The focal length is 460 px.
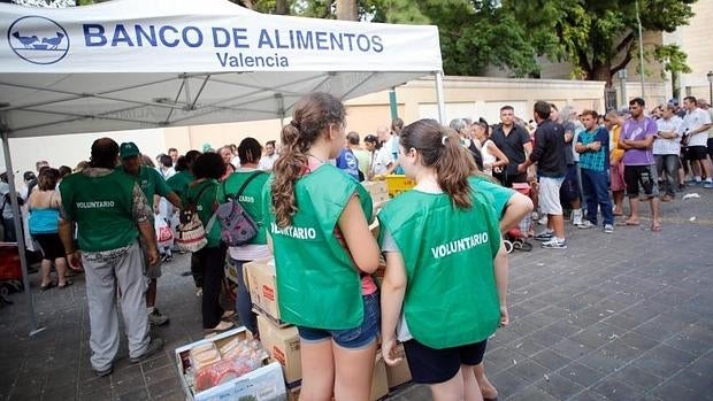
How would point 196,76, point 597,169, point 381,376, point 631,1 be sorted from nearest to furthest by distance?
1. point 381,376
2. point 196,76
3. point 597,169
4. point 631,1

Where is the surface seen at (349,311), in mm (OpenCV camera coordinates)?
(-31, 465, 1932)

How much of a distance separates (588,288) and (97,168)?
4647 mm

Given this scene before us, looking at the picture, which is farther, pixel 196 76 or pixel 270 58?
pixel 196 76

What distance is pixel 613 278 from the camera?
4.84 meters

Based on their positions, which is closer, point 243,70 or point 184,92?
point 243,70

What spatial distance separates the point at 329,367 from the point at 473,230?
91 cm

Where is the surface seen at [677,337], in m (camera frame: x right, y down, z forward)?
(2.42, 1.03, 3.48)

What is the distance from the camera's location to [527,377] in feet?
10.2

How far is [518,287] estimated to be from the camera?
192 inches

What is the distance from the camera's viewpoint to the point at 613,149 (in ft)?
26.5

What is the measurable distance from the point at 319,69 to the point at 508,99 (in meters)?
18.1

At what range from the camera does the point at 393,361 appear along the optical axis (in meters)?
1.97

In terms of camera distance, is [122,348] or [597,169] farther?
[597,169]

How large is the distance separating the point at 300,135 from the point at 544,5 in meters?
13.3

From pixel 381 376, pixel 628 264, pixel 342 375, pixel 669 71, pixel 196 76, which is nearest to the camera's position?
pixel 342 375

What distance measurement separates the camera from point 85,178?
3.70 metres

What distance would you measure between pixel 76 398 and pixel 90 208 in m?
1.45

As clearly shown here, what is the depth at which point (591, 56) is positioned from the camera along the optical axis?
27.6 m

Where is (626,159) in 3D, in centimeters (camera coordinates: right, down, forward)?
(393, -60, 676)

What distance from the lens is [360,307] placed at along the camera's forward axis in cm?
196

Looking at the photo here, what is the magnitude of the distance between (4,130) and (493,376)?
5140mm

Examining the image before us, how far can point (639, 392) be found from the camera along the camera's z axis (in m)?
2.83
